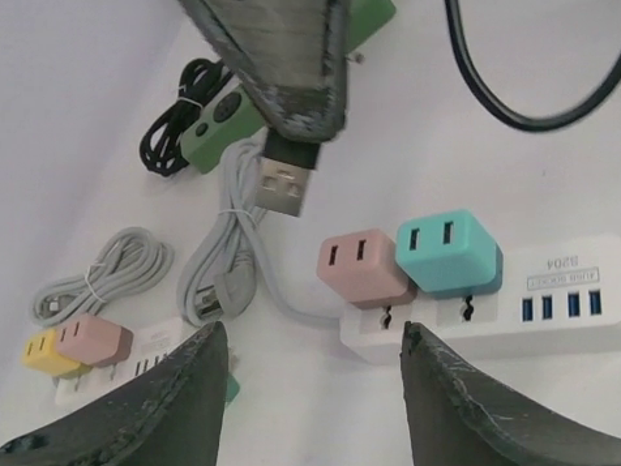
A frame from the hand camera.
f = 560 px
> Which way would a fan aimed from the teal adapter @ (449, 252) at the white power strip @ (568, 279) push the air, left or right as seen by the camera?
Right
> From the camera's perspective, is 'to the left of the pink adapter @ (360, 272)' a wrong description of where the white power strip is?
Yes
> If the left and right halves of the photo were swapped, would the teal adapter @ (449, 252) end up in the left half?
Yes
